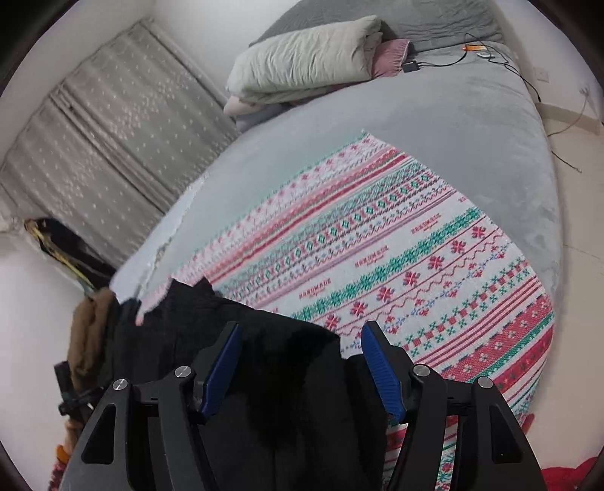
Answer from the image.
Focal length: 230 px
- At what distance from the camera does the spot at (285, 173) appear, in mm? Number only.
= 524
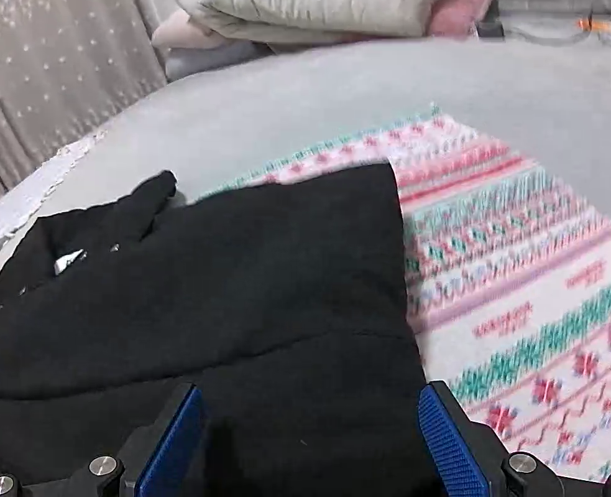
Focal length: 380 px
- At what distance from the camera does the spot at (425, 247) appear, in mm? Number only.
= 255
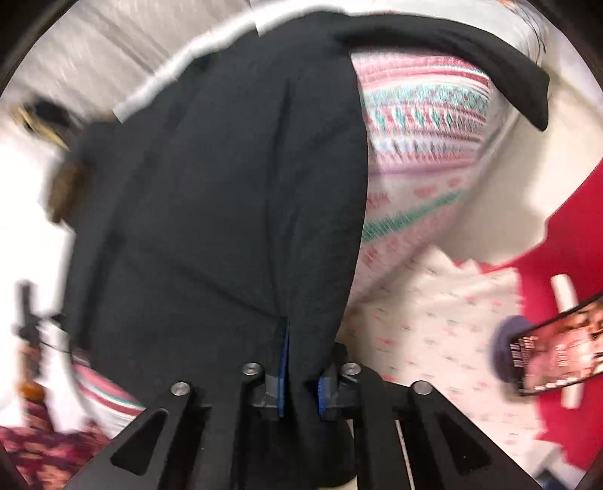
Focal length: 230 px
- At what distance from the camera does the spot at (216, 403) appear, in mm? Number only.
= 61
